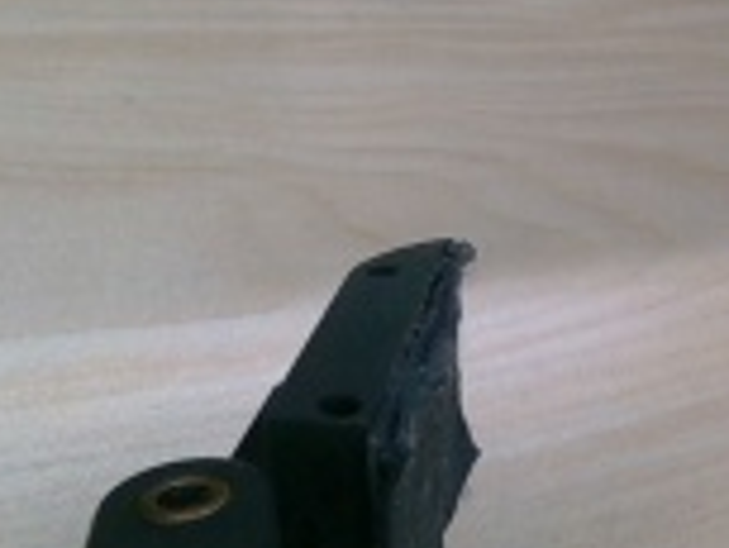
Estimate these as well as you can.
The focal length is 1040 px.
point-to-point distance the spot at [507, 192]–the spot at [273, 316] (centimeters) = 5
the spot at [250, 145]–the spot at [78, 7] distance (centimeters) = 4
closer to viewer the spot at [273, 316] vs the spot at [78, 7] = spot at [273, 316]
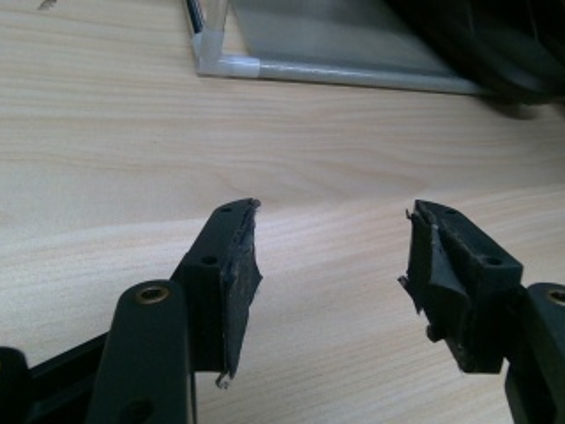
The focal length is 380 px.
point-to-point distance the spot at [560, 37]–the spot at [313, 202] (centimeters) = 31
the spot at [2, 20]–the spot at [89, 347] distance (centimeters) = 21
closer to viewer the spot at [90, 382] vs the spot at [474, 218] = spot at [90, 382]
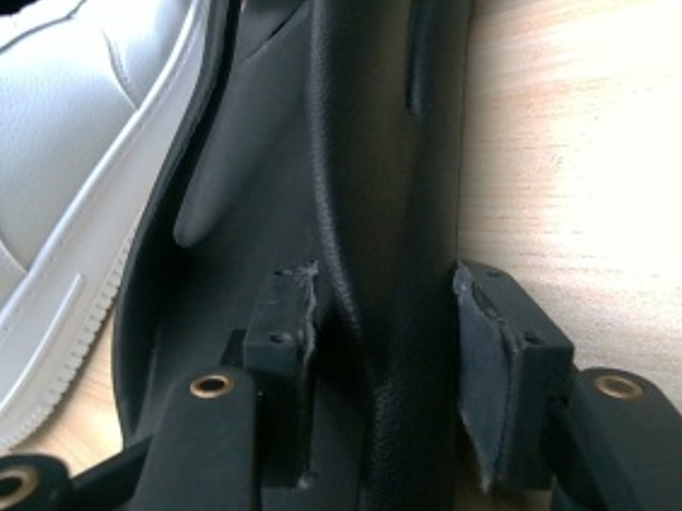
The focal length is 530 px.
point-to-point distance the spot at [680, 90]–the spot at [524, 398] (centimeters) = 9
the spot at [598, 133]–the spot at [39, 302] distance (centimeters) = 20
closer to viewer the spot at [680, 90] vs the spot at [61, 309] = spot at [680, 90]
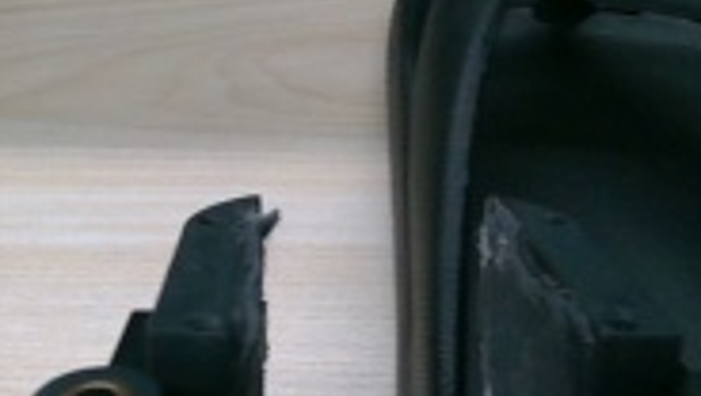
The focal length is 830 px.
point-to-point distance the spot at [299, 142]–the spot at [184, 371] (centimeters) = 16
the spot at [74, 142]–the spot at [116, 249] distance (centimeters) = 4
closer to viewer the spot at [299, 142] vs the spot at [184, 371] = spot at [184, 371]
